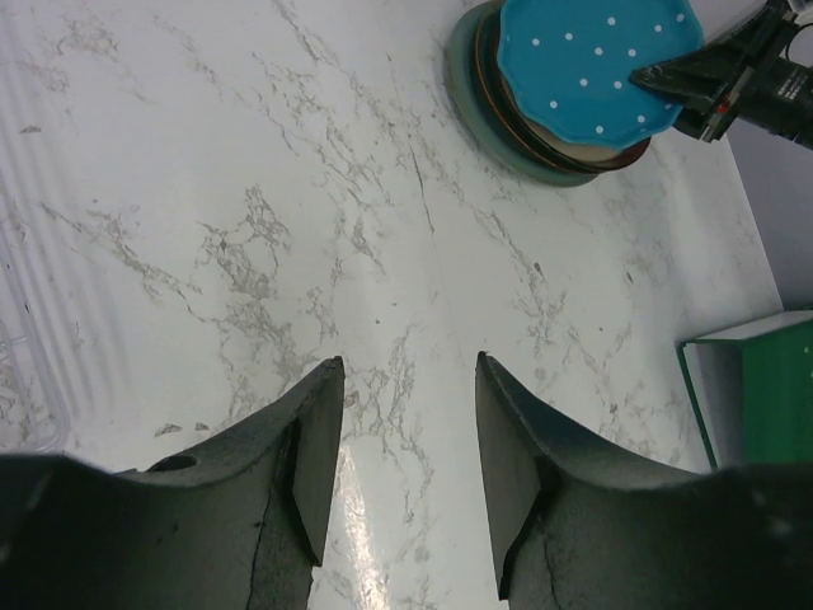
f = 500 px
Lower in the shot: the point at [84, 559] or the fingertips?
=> the point at [84, 559]
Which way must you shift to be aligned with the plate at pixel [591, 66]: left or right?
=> right
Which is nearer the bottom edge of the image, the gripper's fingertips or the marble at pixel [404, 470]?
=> the marble at pixel [404, 470]
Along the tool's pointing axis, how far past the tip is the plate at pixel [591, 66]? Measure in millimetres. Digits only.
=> 401
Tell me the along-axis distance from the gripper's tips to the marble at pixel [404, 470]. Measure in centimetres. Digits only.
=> 7.2
